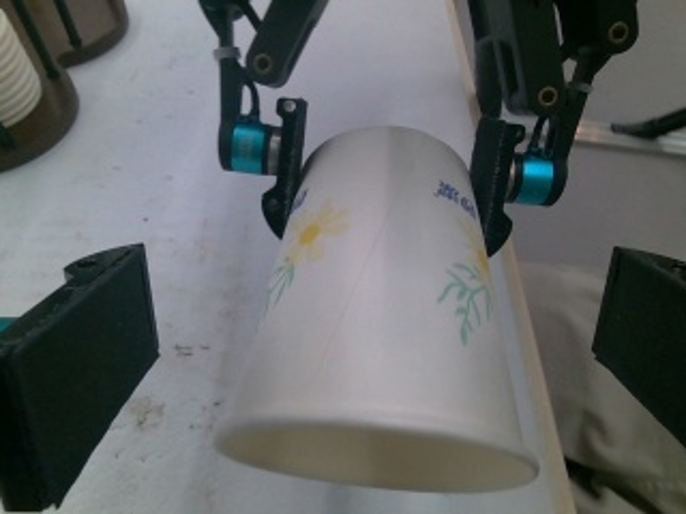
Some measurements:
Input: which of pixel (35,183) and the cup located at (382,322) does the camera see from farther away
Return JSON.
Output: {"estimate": "pixel (35,183)"}
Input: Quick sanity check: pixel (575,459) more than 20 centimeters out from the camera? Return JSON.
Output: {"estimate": true}
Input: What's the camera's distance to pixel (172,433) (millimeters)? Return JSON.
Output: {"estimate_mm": 197}
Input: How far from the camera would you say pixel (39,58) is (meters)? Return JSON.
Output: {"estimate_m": 0.304}
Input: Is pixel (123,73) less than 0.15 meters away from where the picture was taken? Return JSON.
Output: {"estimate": false}
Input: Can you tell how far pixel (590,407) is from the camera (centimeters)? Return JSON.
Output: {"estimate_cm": 36.6}
